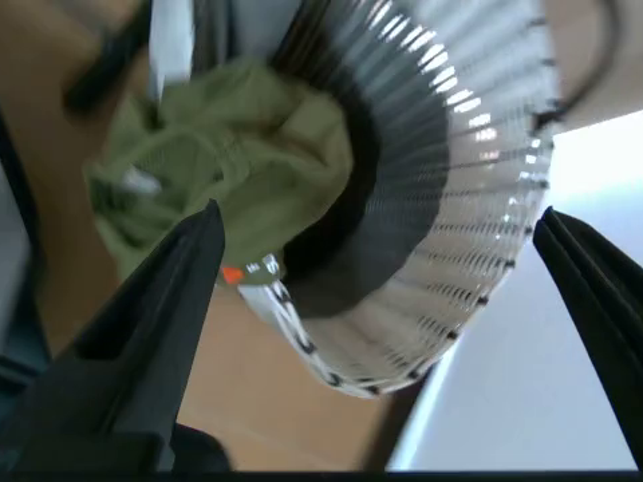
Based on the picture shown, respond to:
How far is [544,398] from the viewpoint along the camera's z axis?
2.016 feet

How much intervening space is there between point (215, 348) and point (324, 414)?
0.763ft

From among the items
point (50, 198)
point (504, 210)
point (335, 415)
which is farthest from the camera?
point (335, 415)

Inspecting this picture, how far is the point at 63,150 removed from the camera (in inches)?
23.88

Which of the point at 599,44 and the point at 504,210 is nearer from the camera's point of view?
the point at 504,210

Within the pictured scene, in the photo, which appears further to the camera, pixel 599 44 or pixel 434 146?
pixel 599 44

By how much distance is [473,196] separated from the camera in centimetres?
44.9

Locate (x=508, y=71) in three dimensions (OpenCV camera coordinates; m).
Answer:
(0.184, -0.166, 0.418)

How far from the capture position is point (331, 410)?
777mm

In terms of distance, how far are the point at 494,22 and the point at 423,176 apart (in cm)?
17.4

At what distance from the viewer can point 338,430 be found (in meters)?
0.784

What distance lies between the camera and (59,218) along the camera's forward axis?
60.7cm

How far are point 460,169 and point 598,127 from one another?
1.436 ft

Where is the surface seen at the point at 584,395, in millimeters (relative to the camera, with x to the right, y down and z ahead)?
(356, 209, 566)

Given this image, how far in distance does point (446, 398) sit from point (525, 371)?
6.60 inches

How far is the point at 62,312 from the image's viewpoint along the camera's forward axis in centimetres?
60.1

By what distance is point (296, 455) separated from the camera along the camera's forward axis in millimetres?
749

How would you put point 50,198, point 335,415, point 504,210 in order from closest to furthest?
point 504,210
point 50,198
point 335,415

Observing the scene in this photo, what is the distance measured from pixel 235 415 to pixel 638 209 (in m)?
0.696

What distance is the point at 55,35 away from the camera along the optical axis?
0.597m

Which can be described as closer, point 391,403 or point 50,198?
point 50,198

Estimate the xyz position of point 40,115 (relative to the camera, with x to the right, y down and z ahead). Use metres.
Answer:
(-0.367, -0.165, 0.595)

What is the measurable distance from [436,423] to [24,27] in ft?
2.831
